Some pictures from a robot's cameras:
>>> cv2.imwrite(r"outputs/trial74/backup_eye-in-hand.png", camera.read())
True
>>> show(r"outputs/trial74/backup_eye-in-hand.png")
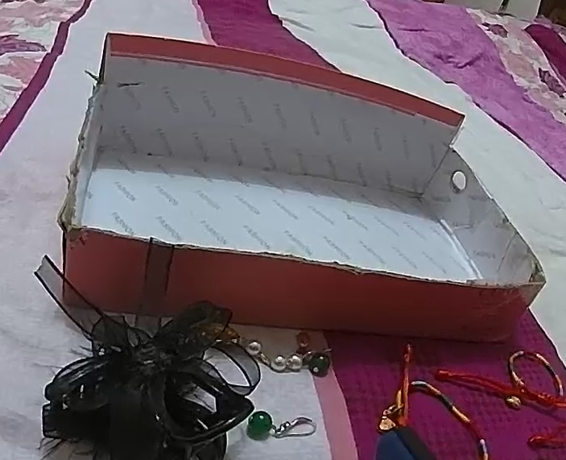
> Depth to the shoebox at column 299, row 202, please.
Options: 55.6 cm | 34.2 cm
34.2 cm
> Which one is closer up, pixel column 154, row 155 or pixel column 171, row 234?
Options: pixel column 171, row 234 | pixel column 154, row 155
pixel column 171, row 234
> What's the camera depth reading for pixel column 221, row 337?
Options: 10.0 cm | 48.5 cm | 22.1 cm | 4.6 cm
22.1 cm
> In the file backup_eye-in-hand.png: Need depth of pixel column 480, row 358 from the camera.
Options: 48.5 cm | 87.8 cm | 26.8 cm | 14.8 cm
26.8 cm
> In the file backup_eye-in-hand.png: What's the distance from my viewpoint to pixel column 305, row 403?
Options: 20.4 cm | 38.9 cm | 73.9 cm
20.4 cm
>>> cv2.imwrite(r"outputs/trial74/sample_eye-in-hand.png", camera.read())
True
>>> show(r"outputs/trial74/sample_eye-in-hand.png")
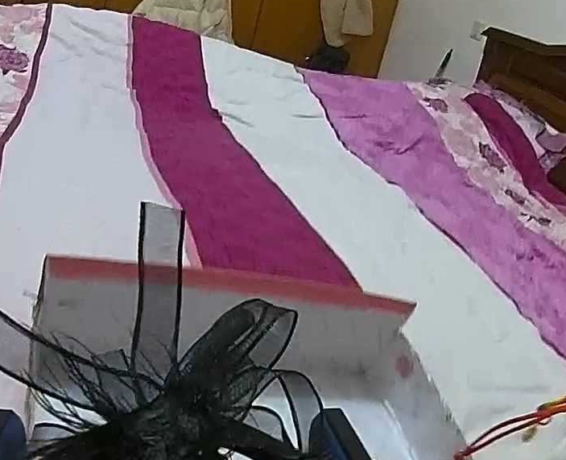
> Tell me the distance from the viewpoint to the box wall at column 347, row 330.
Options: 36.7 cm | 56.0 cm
36.7 cm
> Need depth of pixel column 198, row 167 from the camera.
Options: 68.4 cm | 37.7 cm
68.4 cm
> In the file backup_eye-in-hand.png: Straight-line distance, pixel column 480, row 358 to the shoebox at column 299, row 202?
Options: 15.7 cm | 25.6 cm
15.7 cm
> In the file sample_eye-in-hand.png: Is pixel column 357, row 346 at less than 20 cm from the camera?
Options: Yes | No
No
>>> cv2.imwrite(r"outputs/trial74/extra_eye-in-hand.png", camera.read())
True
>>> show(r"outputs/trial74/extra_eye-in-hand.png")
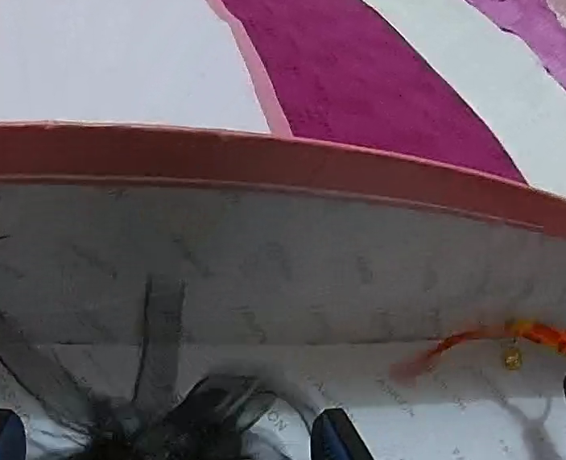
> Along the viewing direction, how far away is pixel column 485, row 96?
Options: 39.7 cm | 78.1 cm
39.7 cm
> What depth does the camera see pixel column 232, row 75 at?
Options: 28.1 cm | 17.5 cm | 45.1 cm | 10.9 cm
28.1 cm
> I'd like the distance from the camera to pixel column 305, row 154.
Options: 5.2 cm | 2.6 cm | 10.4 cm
10.4 cm
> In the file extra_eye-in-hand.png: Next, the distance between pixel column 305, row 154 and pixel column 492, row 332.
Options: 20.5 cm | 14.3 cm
14.3 cm
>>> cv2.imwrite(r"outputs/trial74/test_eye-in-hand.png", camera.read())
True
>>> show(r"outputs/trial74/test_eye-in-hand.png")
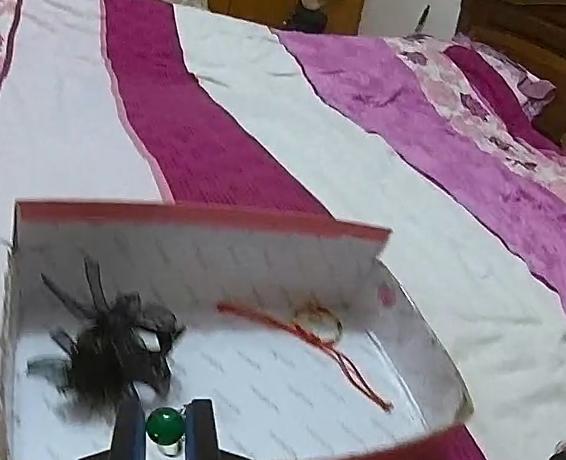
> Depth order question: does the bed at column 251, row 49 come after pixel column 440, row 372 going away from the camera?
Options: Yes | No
Yes
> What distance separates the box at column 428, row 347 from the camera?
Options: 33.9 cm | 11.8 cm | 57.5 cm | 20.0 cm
33.9 cm
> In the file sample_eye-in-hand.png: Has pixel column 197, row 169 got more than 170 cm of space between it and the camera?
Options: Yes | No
No
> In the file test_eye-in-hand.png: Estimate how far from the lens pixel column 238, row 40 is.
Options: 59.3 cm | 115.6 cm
115.6 cm
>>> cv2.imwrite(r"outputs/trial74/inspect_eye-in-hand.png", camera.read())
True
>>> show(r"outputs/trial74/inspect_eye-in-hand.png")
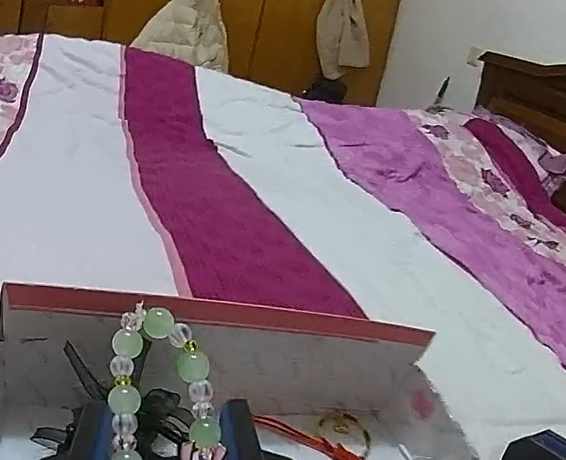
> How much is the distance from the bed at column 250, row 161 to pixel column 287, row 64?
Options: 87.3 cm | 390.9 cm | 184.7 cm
184.7 cm
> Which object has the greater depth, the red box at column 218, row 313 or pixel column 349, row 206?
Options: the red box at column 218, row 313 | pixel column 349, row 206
pixel column 349, row 206
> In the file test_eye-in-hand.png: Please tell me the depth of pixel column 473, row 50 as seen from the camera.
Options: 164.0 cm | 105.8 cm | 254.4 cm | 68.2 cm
164.0 cm
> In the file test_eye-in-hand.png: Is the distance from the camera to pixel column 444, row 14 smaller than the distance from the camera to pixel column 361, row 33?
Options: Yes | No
Yes
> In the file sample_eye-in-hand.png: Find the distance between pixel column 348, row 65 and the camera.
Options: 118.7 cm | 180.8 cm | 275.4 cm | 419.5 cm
275.4 cm
